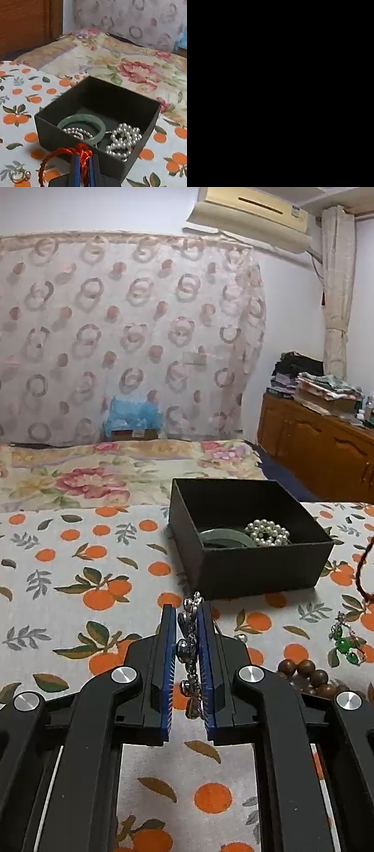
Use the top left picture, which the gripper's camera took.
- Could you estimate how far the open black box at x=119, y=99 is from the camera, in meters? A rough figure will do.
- 0.32 m
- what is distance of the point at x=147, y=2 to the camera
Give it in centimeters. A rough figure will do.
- 189 cm
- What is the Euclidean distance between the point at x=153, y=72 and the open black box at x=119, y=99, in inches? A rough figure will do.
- 35 in
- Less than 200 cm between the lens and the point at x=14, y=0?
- yes
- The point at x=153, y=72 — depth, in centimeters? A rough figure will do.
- 116 cm
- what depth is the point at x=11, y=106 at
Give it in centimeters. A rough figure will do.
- 35 cm
